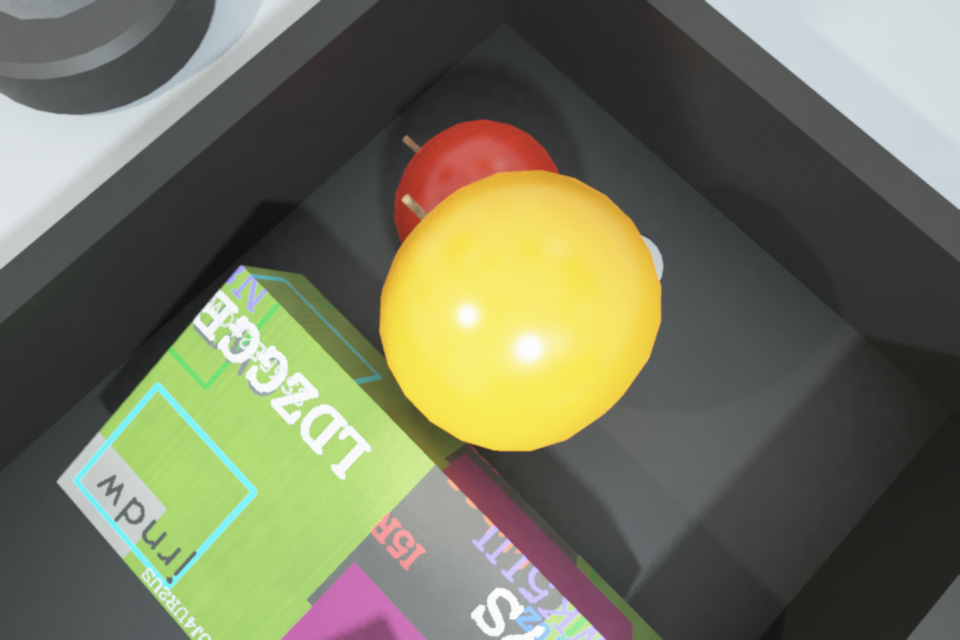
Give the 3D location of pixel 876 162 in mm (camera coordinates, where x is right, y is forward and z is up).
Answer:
(119, 222, 47)

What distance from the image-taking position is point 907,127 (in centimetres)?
30.6

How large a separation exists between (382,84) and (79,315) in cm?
13.1

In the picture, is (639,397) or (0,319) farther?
(639,397)

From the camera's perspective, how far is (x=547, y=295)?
168 mm

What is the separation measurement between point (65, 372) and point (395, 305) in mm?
142

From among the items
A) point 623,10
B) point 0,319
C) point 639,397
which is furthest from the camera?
point 639,397

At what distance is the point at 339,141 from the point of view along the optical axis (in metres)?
0.282

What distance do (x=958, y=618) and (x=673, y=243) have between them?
0.505 feet

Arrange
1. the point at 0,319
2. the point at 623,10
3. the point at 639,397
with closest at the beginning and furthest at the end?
the point at 0,319
the point at 623,10
the point at 639,397

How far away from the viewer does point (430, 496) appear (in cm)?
20.8

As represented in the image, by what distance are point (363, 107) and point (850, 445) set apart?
0.220 m

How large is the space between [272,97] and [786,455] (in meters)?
0.218

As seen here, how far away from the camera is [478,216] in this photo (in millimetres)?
177

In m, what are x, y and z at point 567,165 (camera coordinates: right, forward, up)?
(0.035, 0.299, 0.062)

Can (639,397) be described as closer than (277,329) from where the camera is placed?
No

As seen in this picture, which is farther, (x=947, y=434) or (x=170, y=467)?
(x=947, y=434)

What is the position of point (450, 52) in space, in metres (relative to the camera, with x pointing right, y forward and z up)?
(-0.012, 0.297, 0.107)

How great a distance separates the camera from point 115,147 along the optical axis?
304mm

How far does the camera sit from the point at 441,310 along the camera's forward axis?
0.569 ft

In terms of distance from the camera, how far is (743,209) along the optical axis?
0.921ft

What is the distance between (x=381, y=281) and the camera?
0.288 metres

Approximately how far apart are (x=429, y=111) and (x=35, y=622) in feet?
0.784
